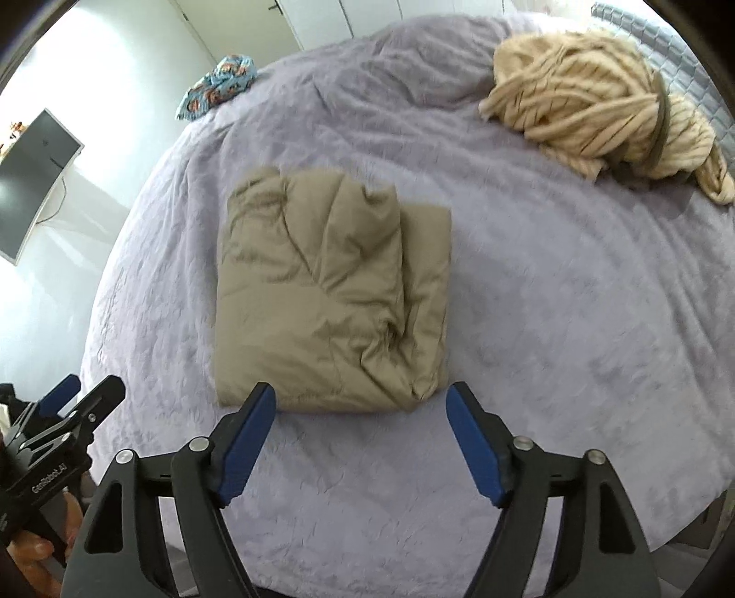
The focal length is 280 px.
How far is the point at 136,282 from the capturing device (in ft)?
1.741

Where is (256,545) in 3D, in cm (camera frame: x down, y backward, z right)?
(32.4, -27.2, -14.6)

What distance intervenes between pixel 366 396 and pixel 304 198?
0.743 feet

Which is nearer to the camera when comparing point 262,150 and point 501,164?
point 501,164

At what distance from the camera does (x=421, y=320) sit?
0.277 meters

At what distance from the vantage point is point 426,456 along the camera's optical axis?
0.939 feet

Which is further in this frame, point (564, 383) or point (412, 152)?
point (412, 152)

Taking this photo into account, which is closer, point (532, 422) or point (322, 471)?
point (532, 422)

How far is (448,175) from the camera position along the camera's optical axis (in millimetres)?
433

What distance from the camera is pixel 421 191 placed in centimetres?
43.4

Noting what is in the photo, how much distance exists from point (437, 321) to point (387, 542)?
10.50 inches

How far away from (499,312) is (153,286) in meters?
0.661

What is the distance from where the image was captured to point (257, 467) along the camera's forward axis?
1.070 feet

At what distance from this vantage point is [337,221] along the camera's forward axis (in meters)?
0.280

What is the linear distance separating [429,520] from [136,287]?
0.746 metres

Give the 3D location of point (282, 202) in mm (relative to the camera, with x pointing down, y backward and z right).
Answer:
(-143, -338, -102)

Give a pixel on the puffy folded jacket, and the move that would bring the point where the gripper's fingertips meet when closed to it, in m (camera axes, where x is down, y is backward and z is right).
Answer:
(331,299), offset (-0.050, -0.152, -0.031)

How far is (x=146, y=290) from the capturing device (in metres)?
0.503
